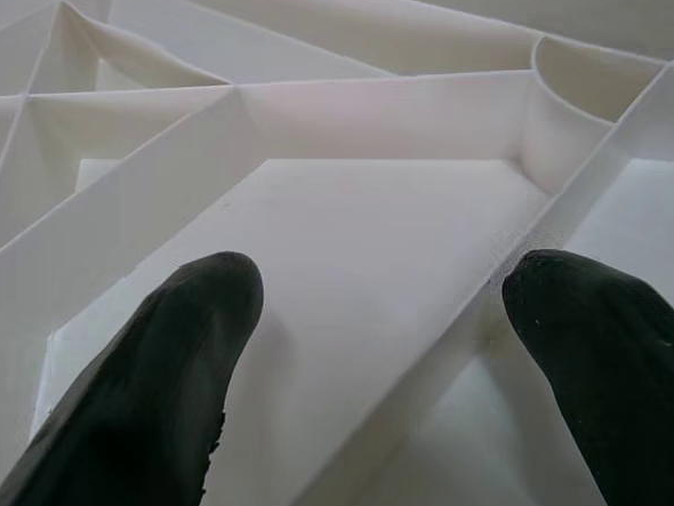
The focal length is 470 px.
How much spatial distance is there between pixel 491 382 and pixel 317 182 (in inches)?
3.78

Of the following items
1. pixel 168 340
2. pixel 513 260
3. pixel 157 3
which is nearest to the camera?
pixel 168 340

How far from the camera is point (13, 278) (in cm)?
14.2

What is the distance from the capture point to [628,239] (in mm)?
126

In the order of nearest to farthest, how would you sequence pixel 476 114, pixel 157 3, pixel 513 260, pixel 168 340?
pixel 168 340, pixel 513 260, pixel 476 114, pixel 157 3

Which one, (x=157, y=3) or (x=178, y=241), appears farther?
(x=157, y=3)

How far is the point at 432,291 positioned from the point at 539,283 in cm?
4.8

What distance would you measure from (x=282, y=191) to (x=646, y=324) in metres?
0.131

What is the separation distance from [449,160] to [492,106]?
0.026 m

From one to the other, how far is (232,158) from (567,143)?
0.118 metres

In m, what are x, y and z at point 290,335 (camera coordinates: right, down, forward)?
(-0.013, 0.023, 0.128)

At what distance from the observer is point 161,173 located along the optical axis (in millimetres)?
177

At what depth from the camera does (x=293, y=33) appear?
21.8cm

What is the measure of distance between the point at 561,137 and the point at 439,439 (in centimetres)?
9.4

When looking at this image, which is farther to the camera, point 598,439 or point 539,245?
point 539,245

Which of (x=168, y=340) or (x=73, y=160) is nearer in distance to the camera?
(x=168, y=340)

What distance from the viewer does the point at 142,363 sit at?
0.061 m

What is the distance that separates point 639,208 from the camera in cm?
13.1

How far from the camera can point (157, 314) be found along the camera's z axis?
6.7 centimetres

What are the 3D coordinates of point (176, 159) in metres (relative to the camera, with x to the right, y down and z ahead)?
(-0.062, -0.036, 0.179)

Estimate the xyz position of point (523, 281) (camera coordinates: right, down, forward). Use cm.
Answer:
(3.8, 0.6, 9.4)

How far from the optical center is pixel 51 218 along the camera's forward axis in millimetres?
161

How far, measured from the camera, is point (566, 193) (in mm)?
121
